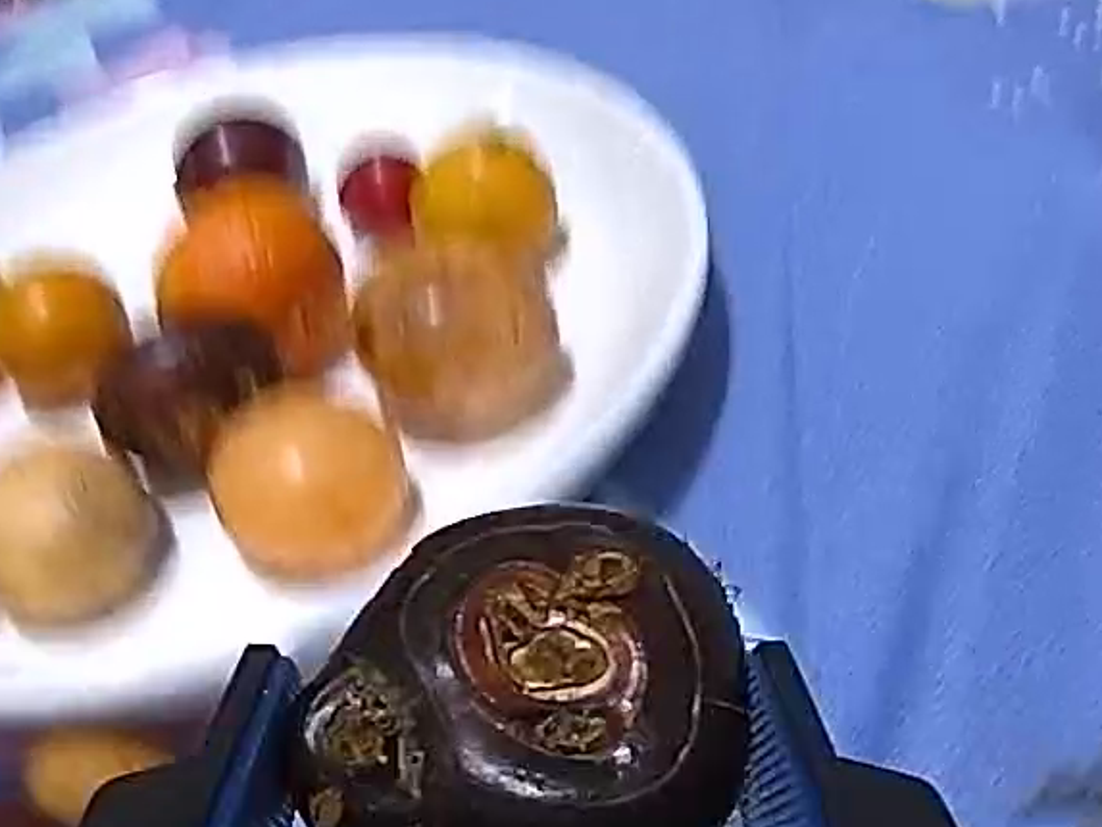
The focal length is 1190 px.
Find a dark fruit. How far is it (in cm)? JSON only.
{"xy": [525, 729], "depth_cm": 10.2}
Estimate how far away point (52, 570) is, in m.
0.218
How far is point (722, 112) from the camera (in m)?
0.363
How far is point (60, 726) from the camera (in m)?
0.192
